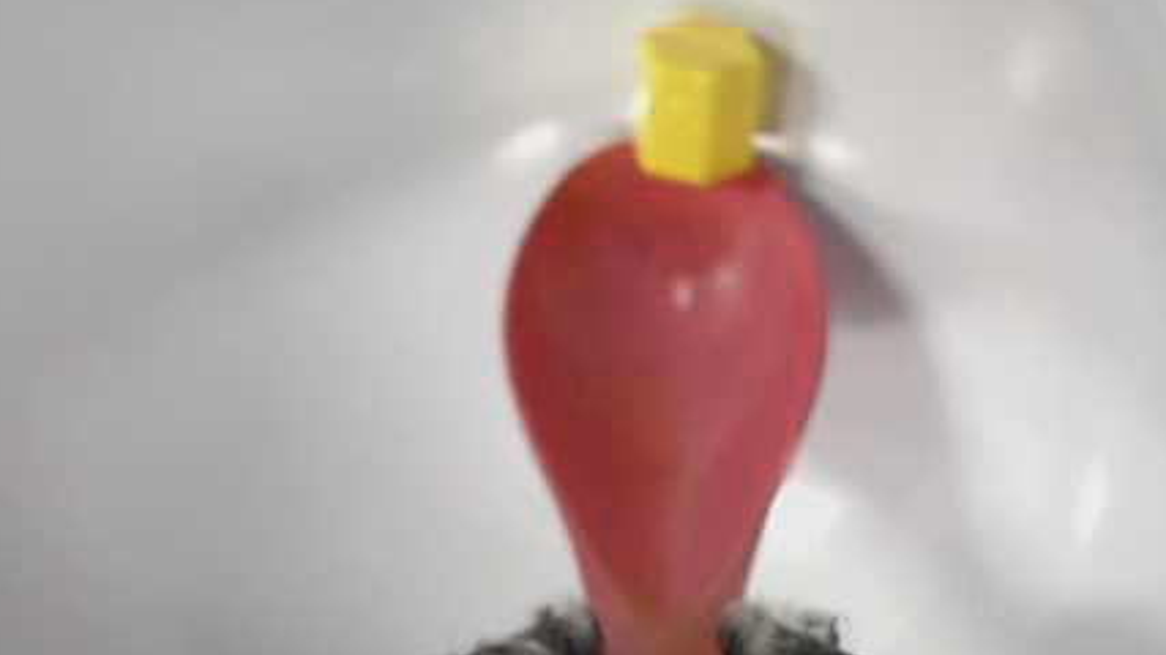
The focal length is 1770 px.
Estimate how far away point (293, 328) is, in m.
0.225
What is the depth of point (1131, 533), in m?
0.185
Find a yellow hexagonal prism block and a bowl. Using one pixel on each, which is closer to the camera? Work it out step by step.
Yellow hexagonal prism block: at (700, 102), depth ≈ 19.4 cm
Bowl: at (157, 388), depth ≈ 21.7 cm
Compare the depths: 19.4 < 21.7
Closer: yellow hexagonal prism block
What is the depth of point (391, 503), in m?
0.234
